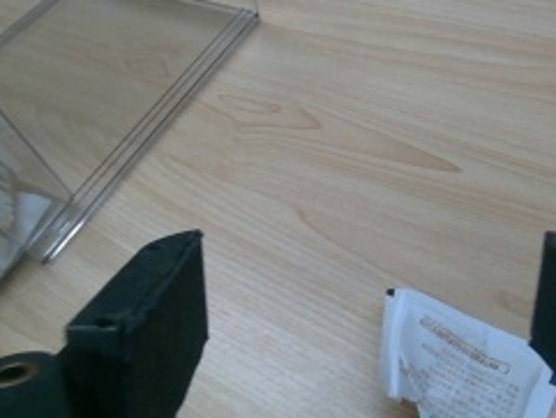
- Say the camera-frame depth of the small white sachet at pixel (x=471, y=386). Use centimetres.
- ~16.3 cm
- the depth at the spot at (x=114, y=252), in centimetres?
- ~23.1 cm
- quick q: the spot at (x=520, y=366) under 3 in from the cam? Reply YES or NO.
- NO
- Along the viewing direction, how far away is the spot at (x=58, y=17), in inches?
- ~13.6 in
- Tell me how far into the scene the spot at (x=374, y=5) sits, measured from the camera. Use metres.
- ~0.301 m
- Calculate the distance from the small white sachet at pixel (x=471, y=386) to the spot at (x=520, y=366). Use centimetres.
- ~2.0 cm
